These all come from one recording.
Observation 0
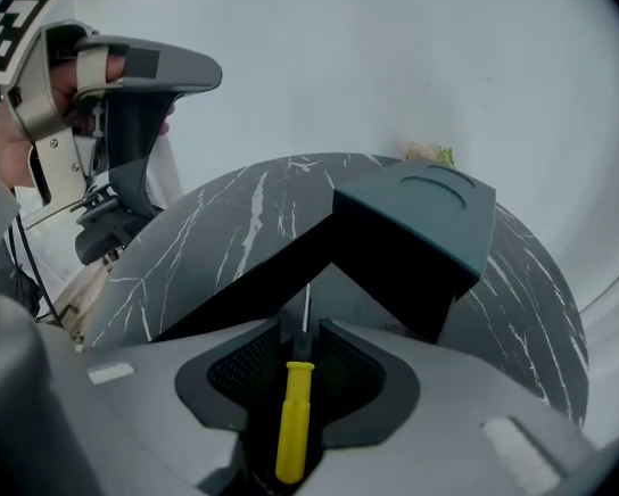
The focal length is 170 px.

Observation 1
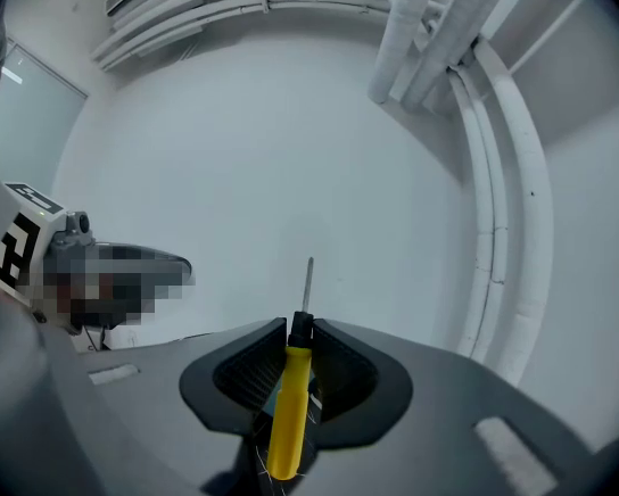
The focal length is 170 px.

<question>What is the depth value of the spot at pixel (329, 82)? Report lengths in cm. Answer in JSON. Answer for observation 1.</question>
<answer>{"estimate_cm": 70.8}</answer>
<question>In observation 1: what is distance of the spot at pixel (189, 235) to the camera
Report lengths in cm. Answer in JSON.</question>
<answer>{"estimate_cm": 72.4}</answer>
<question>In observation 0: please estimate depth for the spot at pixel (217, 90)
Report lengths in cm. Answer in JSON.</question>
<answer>{"estimate_cm": 45.3}</answer>
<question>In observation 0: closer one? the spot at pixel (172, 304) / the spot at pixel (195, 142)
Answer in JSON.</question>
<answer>{"estimate": "spot at pixel (172, 304)"}</answer>
